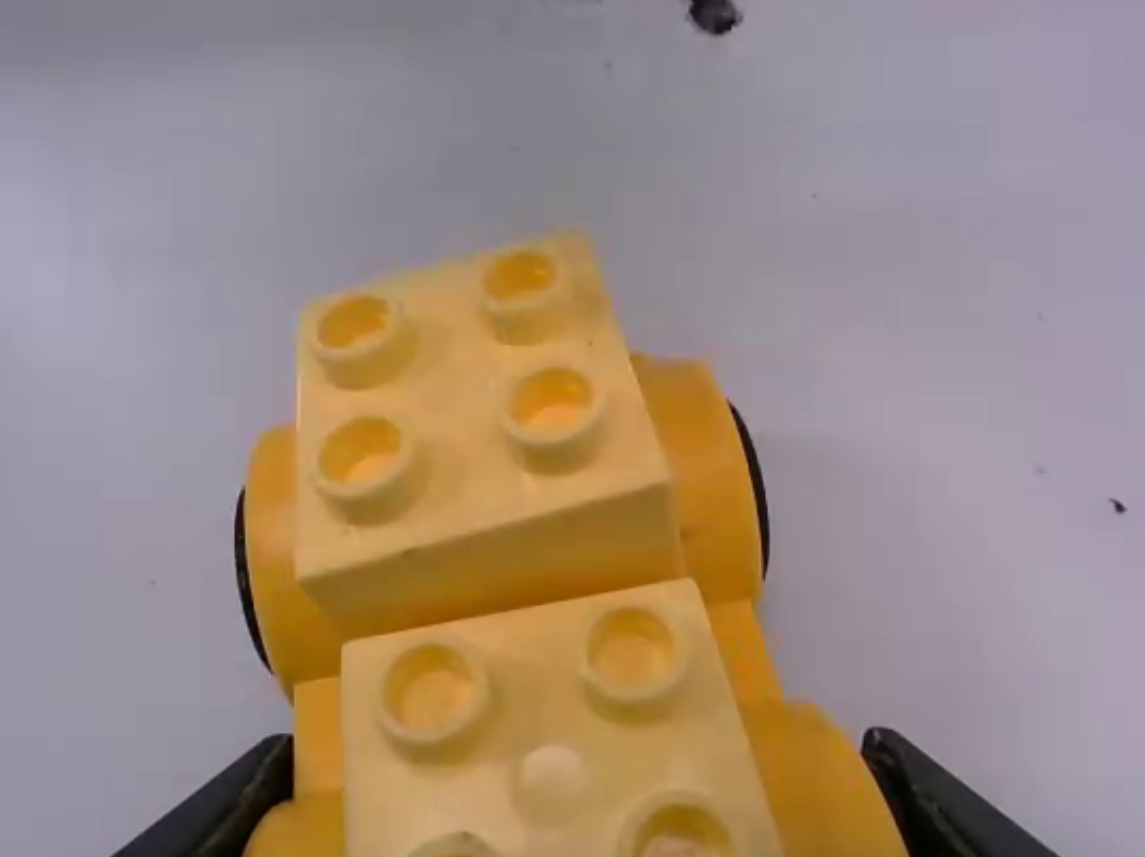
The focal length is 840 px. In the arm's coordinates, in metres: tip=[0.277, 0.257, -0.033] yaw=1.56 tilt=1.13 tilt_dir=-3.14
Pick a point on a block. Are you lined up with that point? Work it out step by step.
Block: pixel (557, 806)
Spot straight below the gripper: (586, 781)
Offset right in the image ≈ -0.002 m
Offset up in the image ≈ -0.012 m
Image right, in the arm's axes = (cos(yaw), sin(yaw)) = (cos(1.56), sin(1.56)) = (0.011, 1.000)
Image up, in the arm's axes = (-sin(yaw), cos(yaw)) = (-1.000, 0.011)
Move = offset right · image right + offset up · image up = -0.002 · (0.011, 1.000) + (-0.012) · (-1.000, 0.011) = (0.012, -0.002) m
New position = tip + move = (0.277, 0.257) + (0.012, -0.002) = (0.289, 0.255) m
Distance to move = √(0.012² + (-0.002)²) = 0.012 m
Lined up (within 0.02 m)? 0.012 < 0.02, so yes
